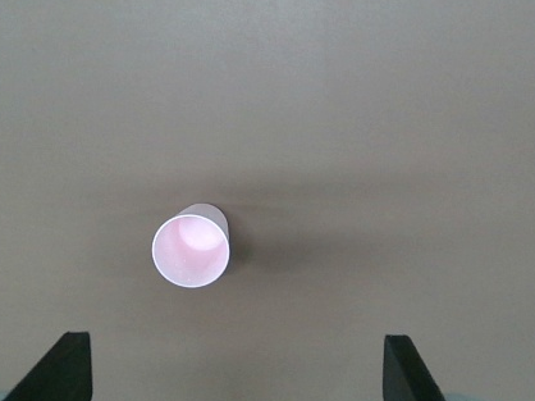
How far is the pale pink plastic cup displaced sideways from the gripper fingers? 0.081 m to the left
If the end effector travels 0.95 m straight along where it's pointed, does it stop short of the pale pink plastic cup? no
